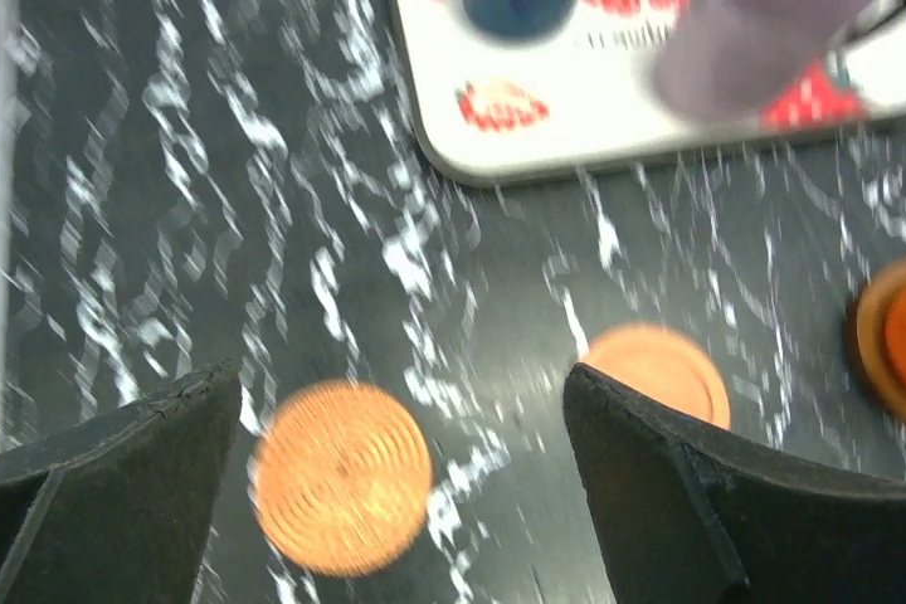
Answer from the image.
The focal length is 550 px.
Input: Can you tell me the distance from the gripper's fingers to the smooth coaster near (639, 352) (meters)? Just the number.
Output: 0.21
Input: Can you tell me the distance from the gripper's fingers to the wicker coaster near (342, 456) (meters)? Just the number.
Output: 0.17
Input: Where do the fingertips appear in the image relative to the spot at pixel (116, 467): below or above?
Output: above
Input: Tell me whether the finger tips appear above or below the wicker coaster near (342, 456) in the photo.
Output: above
